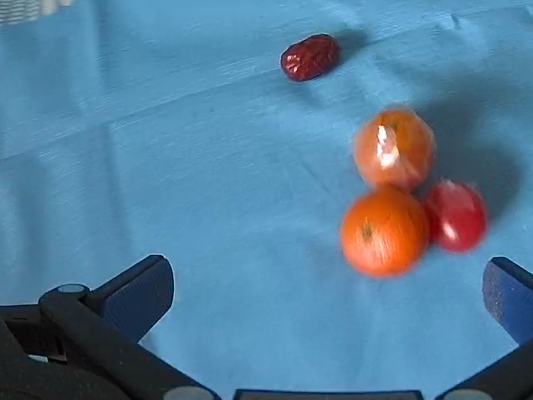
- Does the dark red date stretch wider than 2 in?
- no
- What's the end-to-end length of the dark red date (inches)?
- 1.3 in
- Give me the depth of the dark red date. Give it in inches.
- 9.7 in
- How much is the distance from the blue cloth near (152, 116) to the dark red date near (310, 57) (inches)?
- 3.5 in
